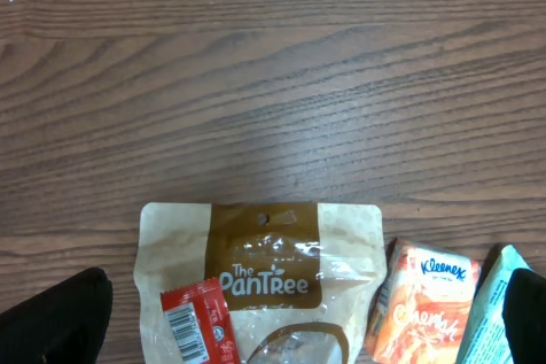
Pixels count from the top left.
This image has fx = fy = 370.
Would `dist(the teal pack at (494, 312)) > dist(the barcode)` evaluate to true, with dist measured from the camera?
no
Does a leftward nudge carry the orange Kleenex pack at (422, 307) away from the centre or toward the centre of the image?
toward the centre
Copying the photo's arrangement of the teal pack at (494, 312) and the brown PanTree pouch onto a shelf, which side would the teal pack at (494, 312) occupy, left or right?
right
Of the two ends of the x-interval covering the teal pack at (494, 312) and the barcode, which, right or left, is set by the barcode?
left
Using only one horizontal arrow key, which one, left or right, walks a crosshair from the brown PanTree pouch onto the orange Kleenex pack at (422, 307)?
right
